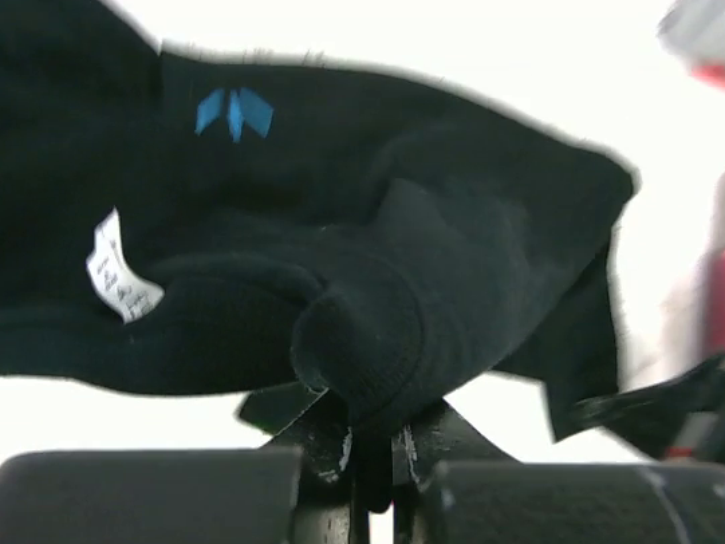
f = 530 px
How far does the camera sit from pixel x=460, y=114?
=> I'd estimate 15.7 inches.
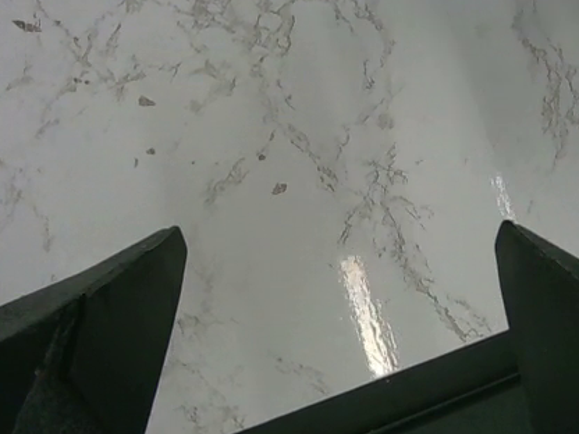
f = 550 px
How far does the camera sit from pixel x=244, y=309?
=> I'd estimate 14.0 inches.
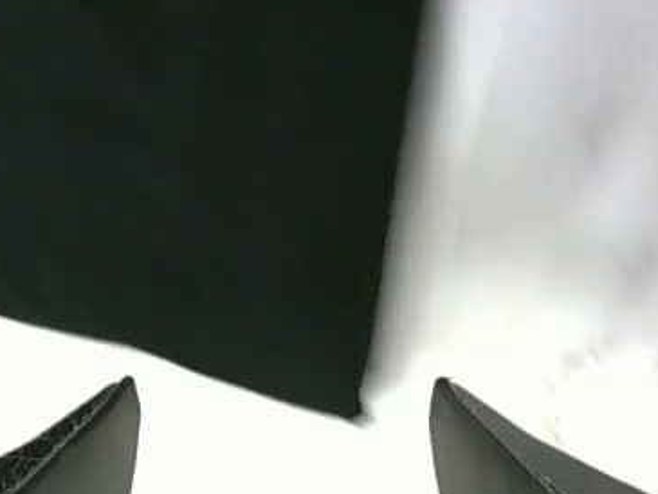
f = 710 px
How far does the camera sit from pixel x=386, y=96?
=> I'd estimate 7.0 inches.
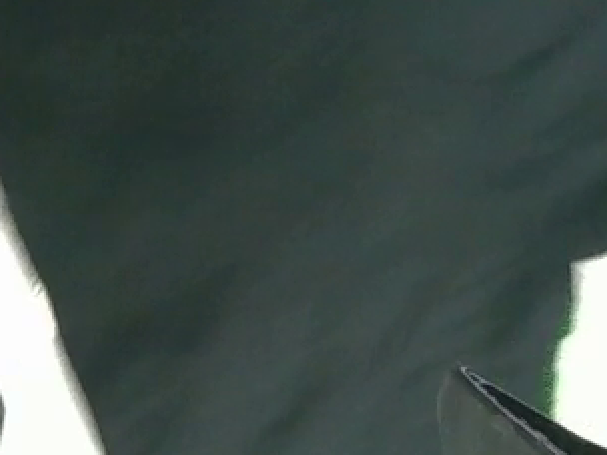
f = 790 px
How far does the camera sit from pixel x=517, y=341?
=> I'd estimate 12.0 inches.
